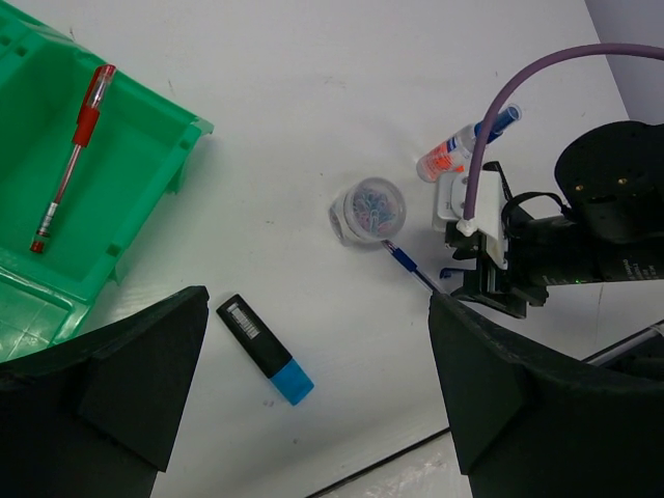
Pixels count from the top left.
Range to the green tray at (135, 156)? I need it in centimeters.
34.2
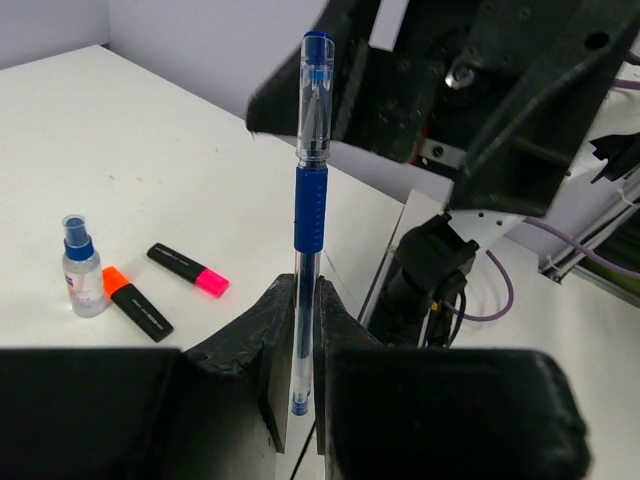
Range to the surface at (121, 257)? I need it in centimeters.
47.1
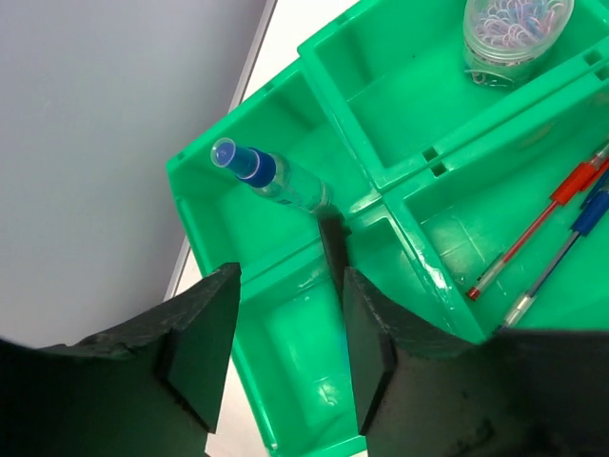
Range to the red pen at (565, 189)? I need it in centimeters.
23.7
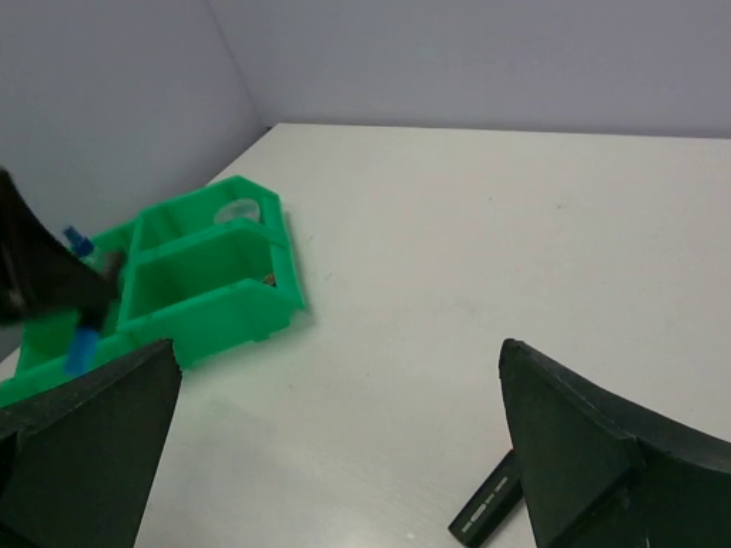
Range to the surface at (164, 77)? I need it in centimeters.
88.3
